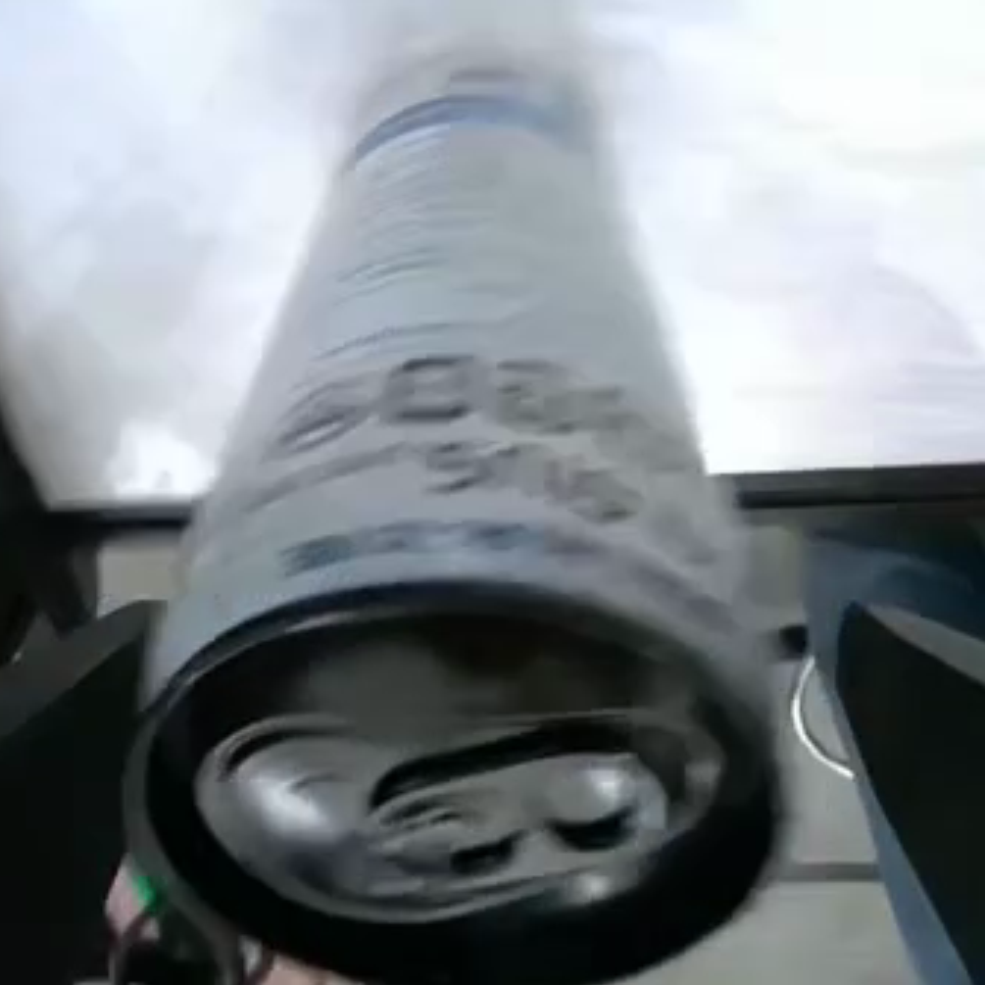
the can distance from viewpoint (centimeters)	7.8
